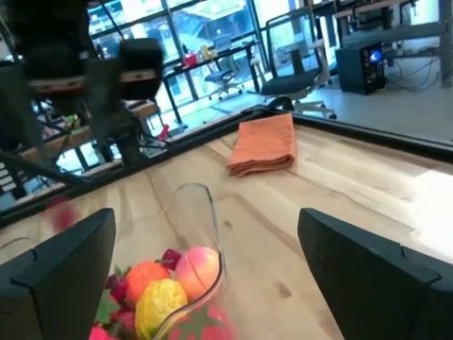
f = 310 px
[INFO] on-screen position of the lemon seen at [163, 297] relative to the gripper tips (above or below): below
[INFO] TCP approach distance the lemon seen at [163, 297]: 118 mm
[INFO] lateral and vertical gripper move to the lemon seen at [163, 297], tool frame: left 31 mm / down 147 mm
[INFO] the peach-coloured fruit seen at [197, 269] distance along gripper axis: 148 mm
